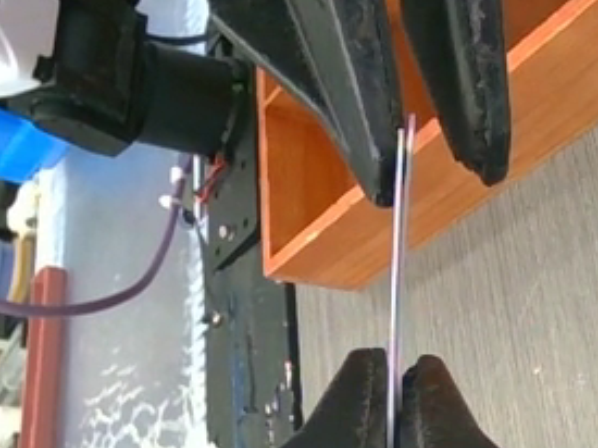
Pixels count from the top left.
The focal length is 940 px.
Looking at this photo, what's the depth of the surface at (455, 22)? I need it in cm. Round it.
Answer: 15 centimeters
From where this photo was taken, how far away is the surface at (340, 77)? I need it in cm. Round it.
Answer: 16 centimeters
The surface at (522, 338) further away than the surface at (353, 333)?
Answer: Nope
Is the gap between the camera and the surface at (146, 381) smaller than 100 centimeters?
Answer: Yep
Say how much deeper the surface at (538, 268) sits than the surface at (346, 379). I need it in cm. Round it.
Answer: 21 centimeters
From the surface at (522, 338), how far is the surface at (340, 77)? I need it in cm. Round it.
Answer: 20 centimeters
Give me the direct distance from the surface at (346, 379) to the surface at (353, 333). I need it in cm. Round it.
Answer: 32 centimeters
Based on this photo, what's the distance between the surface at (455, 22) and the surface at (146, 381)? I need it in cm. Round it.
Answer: 57 centimeters
